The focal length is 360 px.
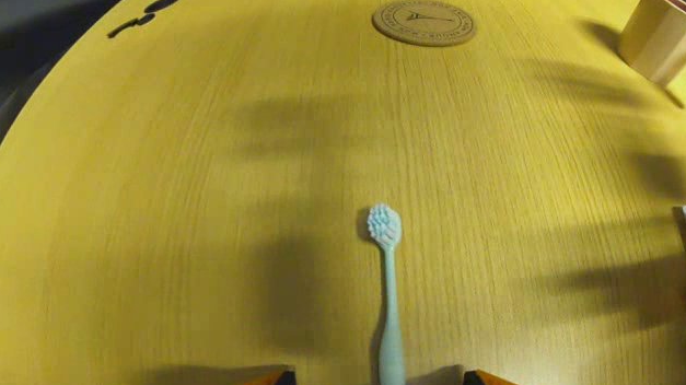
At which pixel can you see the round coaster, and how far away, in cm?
(423, 23), 26.3 cm

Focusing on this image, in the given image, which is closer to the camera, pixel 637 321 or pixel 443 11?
pixel 637 321

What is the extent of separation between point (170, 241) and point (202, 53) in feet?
0.64

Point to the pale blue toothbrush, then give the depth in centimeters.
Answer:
(392, 359), 13.2 centimeters

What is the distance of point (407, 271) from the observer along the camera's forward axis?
15.7 centimetres

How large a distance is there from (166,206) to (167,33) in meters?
0.25

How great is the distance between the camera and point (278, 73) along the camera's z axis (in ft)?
0.80

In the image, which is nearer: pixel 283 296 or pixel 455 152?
pixel 283 296

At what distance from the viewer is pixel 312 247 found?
0.553 feet

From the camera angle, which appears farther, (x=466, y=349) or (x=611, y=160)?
(x=611, y=160)

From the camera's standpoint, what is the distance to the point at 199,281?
6.48 inches

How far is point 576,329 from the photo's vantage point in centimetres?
13.1

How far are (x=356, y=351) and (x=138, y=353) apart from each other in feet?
0.39

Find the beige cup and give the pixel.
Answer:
[664, 35]

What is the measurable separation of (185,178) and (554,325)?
0.734 ft

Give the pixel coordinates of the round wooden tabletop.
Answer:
(176,184)

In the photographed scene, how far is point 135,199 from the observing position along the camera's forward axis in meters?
0.20

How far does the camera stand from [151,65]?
0.28m

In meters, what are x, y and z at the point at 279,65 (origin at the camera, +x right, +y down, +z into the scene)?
(-0.050, -0.110, 0.248)

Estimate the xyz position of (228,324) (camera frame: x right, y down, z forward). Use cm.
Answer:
(-5.7, 7.0, 15.1)

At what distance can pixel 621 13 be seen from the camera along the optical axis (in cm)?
30.1
